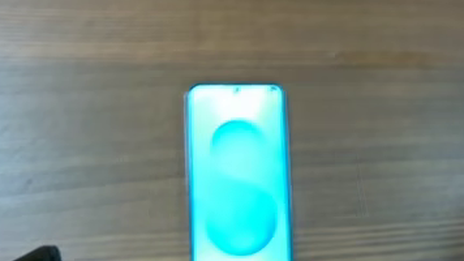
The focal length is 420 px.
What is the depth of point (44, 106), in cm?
28.0
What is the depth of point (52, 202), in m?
0.273
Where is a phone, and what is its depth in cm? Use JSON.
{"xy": [236, 112], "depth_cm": 30.0}
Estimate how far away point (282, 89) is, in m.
0.314
